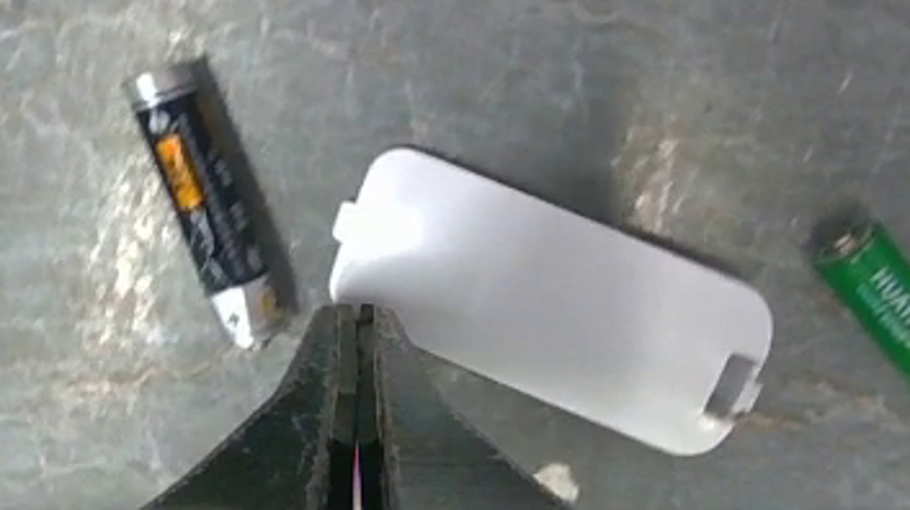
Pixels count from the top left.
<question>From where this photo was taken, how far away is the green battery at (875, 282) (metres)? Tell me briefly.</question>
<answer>The estimated depth of the green battery at (875, 282) from the camera is 0.132 m.</answer>
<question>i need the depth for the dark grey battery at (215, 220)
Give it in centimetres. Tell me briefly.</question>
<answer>In this image, the depth of the dark grey battery at (215, 220) is roughly 14.4 cm.</answer>
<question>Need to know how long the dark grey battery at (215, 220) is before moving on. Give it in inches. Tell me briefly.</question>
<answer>The longest visible dimension of the dark grey battery at (215, 220) is 1.6 in.</answer>
